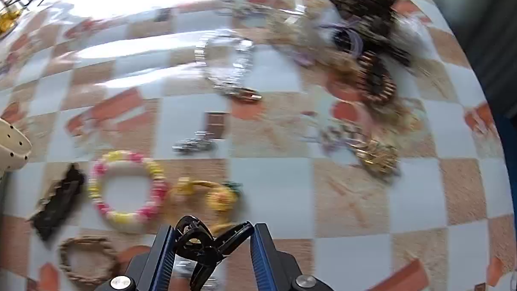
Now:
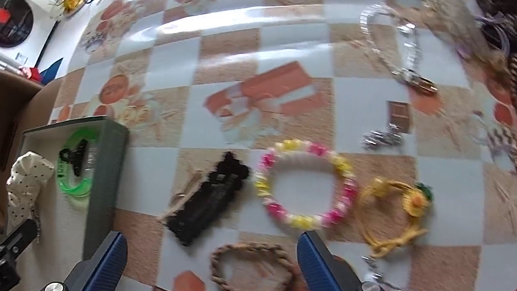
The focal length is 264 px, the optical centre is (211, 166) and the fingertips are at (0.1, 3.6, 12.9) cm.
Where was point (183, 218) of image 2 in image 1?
[42, 218]
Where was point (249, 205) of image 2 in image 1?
[87, 206]
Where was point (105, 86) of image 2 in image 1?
[4, 112]
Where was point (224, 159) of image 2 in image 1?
[70, 169]
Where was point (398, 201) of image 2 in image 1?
[205, 197]
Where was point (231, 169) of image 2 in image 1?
[74, 177]
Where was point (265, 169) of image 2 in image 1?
[97, 176]
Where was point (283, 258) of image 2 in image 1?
[107, 248]
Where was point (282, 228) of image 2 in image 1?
[109, 223]
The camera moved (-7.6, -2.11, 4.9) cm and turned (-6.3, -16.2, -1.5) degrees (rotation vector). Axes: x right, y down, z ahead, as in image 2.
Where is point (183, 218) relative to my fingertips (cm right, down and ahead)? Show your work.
Match in image 1: (42, 218)
Lens distortion: too large to triangulate
Depth: about 20.8 cm
Right of the camera = (x - centre x) * depth / focal length = (183 - 211) * 20.8 / 264 = -2.2 cm
Down from the camera = (y - centre y) * depth / focal length = (218 - 166) * 20.8 / 264 = 4.1 cm
From the fingertips = (right, down, depth) - fingertips = (-2.2, 4.1, 20.8) - (0.1, 3.6, 12.9) = (-2.3, 0.5, 7.9) cm
Between the fingers? no
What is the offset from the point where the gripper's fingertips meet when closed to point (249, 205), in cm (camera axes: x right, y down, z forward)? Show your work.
Match in image 1: (87, 206)
Lens distortion: too large to triangulate
Depth: about 19.4 cm
Right of the camera = (x - centre x) * depth / focal length = (249 - 211) * 19.4 / 264 = 2.8 cm
Down from the camera = (y - centre y) * depth / focal length = (205 - 166) * 19.4 / 264 = 2.9 cm
From the fingertips = (right, down, depth) - fingertips = (2.8, 2.9, 19.4) - (0.1, 3.6, 12.9) = (2.7, -0.7, 6.5) cm
Between the fingers? no
